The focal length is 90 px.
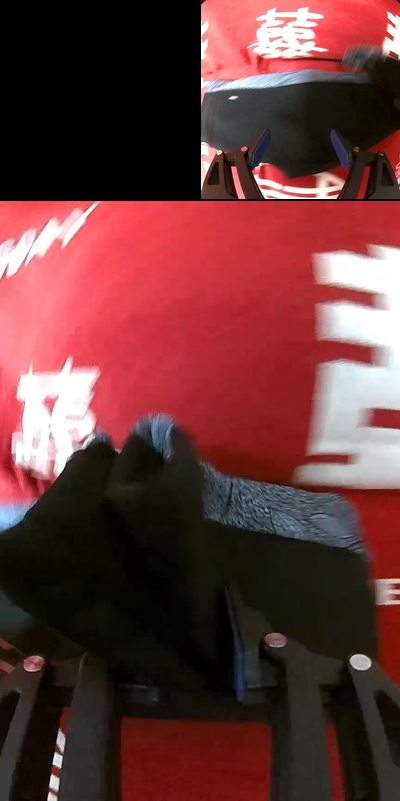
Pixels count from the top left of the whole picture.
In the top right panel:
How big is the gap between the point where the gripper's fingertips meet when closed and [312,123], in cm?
10.2

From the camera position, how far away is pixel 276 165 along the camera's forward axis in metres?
0.177

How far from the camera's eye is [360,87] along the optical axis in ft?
0.895

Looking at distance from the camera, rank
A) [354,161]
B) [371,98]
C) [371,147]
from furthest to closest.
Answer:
[371,98] → [371,147] → [354,161]

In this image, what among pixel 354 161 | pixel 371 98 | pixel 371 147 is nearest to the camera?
pixel 354 161

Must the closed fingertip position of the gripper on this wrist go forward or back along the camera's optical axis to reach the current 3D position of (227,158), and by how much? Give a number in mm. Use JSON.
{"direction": "back", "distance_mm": 75}

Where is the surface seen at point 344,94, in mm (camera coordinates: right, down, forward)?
(132, -16, 260)

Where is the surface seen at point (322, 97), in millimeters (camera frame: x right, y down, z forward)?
(62, -5, 256)

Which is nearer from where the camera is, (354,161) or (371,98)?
(354,161)

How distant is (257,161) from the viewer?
2.69 inches

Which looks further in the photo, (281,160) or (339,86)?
(339,86)

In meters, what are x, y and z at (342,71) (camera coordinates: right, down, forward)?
(0.137, -0.093, 0.276)

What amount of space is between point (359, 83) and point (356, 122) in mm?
142

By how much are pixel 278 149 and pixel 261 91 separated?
17.8 centimetres

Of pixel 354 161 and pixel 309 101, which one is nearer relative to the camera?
pixel 354 161

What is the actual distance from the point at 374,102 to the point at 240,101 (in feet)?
1.475

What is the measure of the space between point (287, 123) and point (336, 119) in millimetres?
123

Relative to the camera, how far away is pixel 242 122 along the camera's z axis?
23.3cm

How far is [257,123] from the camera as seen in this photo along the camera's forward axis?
0.233m

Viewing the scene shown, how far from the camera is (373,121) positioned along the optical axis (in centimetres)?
22.1

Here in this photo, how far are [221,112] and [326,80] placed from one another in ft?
1.192

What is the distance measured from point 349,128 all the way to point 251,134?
261 mm

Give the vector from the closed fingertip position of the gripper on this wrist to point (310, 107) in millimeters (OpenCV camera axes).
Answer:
(27, -20, 115)

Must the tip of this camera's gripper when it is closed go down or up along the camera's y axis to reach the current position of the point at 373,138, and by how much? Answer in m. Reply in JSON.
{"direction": "down", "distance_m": 0.069}

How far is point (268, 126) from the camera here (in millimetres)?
226

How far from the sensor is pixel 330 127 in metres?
0.218

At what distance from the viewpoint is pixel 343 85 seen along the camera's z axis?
0.273 meters
